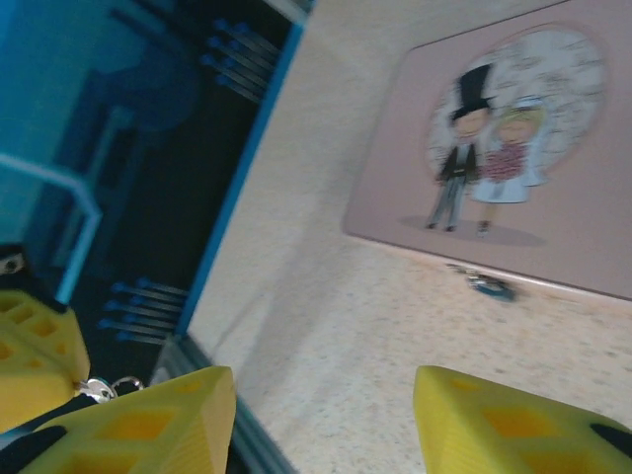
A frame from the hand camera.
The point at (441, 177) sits 0.27 m from the camera.
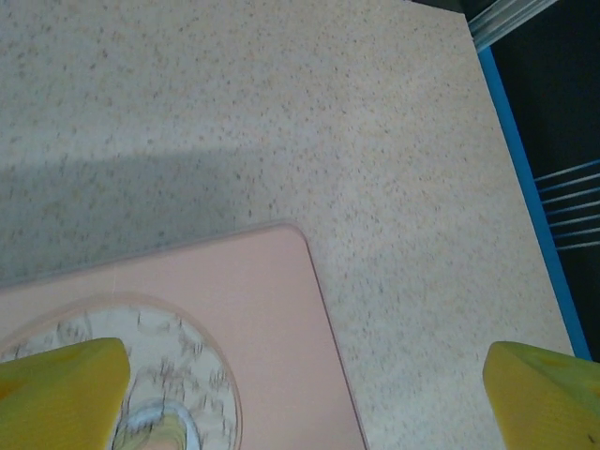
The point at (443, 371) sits 0.37 m from the camera.
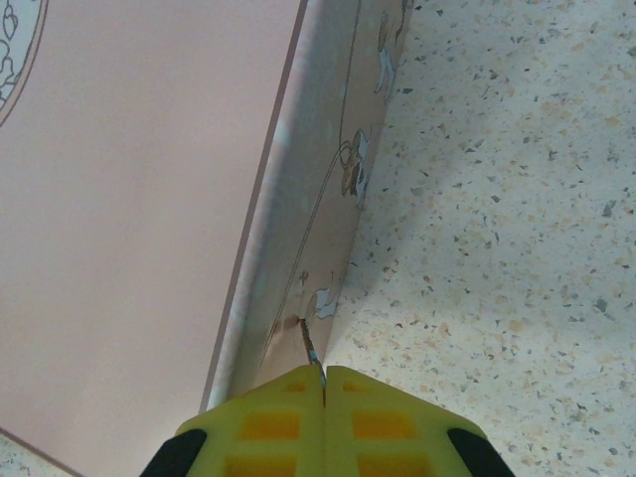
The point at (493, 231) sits 0.14 m from the camera.
